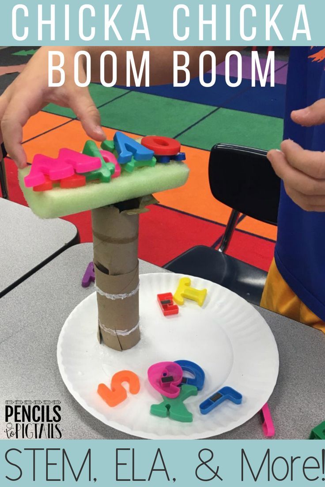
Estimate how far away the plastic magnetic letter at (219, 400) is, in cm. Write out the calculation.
Edge pixels: (199, 408), (242, 396)
Actual span ≈ 5.5 cm
Span in pixels = sqrt((242 - 199)^2 + (408 - 396)^2) = 45 px
Focal length ≈ 450 px
Depth = focal length * actual span / span in pixels = 450 * 5.5 / 45 = 55.0 cm
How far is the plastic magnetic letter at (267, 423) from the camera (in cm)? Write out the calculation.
Edge pixels: (264, 404), (271, 438)
Actual span ≈ 4.1 cm
Span in pixels = sqrt((271 - 264)^2 + (438 - 404)^2) = 35 px
Depth = focal length * actual span / span in pixels = 450 * 4.1 / 35 = 52.7 cm
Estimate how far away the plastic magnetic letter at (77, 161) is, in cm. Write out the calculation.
Edge pixels: (57, 156), (100, 168)
Actual span ≈ 4.9 cm
Span in pixels = sqrt((100 - 57)^2 + (168 - 156)^2) = 45 px
Depth = focal length * actual span / span in pixels = 450 * 4.9 / 45 = 49.0 cm
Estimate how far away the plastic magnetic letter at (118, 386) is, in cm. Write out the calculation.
Edge pixels: (101, 398), (138, 376)
Actual span ≈ 5.4 cm
Span in pixels = sqrt((138 - 101)^2 + (398 - 376)^2) = 43 px
Depth = focal length * actual span / span in pixels = 450 * 5.4 / 43 = 56.5 cm
